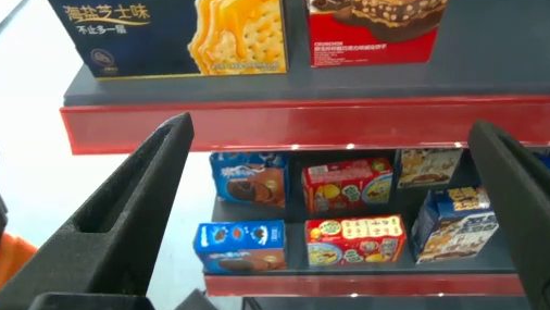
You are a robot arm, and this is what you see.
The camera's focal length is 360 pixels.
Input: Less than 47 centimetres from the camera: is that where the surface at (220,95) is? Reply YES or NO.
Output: YES
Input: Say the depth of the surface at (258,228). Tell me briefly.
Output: Depth: 54.5 centimetres.
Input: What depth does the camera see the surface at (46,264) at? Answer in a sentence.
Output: I'd estimate 7.7 centimetres.
